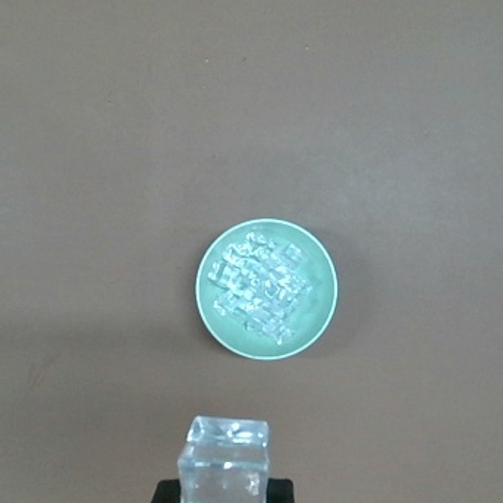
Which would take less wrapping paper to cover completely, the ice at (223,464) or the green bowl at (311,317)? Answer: the ice
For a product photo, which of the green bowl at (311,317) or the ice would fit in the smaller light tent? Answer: the ice
